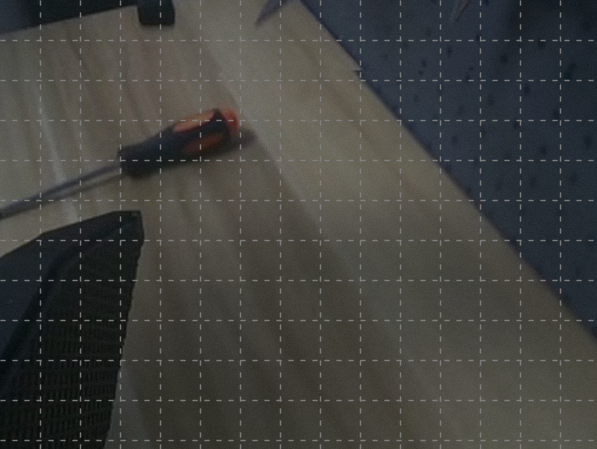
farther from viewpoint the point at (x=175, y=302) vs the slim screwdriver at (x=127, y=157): the slim screwdriver at (x=127, y=157)
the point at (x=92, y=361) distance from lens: 85 millimeters
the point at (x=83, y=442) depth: 82 millimeters
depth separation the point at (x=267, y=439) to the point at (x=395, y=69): 136 millimeters
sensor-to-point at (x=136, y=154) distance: 470 millimeters
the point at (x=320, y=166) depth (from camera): 474 millimeters
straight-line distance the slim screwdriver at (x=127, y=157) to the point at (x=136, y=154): 6 millimeters
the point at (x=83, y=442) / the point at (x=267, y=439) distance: 278 millimeters
